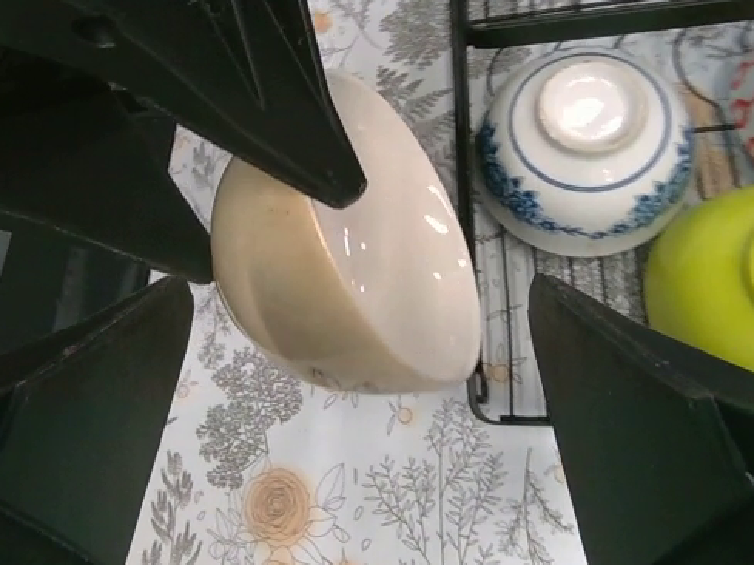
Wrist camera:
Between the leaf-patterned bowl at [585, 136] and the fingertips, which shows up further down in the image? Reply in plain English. In the image, the fingertips appear further down.
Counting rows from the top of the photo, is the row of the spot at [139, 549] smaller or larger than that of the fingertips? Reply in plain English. The row number is larger for the spot at [139, 549].
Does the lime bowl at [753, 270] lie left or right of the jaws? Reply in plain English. Relative to my fingers, the lime bowl at [753, 270] is on my right.
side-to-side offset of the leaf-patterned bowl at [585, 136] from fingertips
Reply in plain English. Measured sideways from the fingers, the position of the leaf-patterned bowl at [585, 136] is 10.4 centimeters right.
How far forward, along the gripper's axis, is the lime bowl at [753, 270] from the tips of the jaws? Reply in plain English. In the pointing direction, the distance still to close between the jaws and the lime bowl at [753, 270] is 5.8 centimeters.
